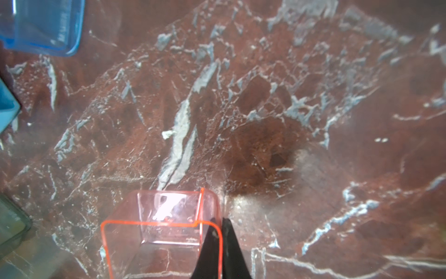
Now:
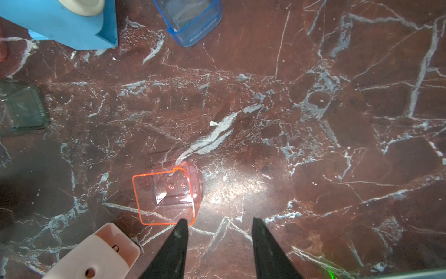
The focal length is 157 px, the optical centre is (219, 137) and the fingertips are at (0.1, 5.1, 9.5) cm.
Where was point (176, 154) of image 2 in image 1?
[149, 196]
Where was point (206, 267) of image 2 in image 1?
out of view
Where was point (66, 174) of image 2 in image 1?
[73, 262]
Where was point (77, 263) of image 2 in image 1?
out of view
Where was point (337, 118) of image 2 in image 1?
out of view
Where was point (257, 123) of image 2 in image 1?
[224, 96]
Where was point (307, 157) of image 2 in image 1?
[343, 100]
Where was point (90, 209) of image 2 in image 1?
out of view
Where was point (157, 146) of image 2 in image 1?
[125, 197]
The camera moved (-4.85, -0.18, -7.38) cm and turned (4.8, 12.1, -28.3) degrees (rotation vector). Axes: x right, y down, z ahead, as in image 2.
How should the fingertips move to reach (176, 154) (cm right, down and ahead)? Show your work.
Same point in image 1: (149, 196)
Lens distortion: small
Corrected for the turn = (149, 196) rotated by (-4.8, -12.1, 28.3) degrees = (75, 164)
Parallax in x = 75 − 176 = -101 px
Pixels from centre = 75 − 219 = -144 px
Depth = (focal length × move right − pixels from centre × move ahead) ÷ parallax = (157 × (-4.85) − (-144) × (-7.38)) ÷ (-101) = (-761.45 − 1062.72) ÷ (-101) = -1824.17 ÷ (-101) = 18.1 cm
Right of the camera ≈ -4.9 cm
Down from the camera ≈ 1.8 cm
Offset = (right, down, depth) − fingertips = (-4.9, 1.8, 18.1) − (0.1, 5.1, 9.5) = (-5.0, -3.3, 8.6) cm
Between the fingers? no
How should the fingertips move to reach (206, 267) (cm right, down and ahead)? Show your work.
Same point in image 1: out of view, so can't triangulate
Depth by eye ≈ 19.5 cm
Right of the camera ≈ -1.5 cm
Down from the camera ≈ 15.0 cm
Offset = (right, down, depth) − fingertips = (-1.5, 15.0, 19.5) − (0.1, 5.1, 9.5) = (-1.6, 9.9, 10.0) cm
Between the fingers? no
